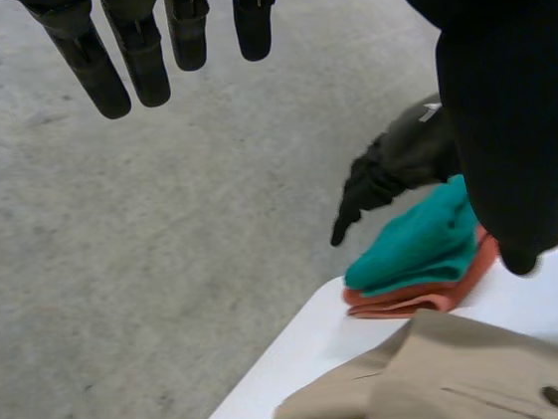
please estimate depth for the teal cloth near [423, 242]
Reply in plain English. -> Measured from the camera, the teal cloth near [423, 242] is 47.3 cm away.
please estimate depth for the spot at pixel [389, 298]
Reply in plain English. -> The spot at pixel [389, 298] sits 55.1 cm from the camera.
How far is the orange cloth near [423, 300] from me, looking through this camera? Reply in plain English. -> The camera depth at the orange cloth near [423, 300] is 50.0 cm.
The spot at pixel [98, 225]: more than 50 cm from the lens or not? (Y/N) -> Y.
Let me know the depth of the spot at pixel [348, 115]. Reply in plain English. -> The z-distance from the camera to the spot at pixel [348, 115] is 123.4 cm.
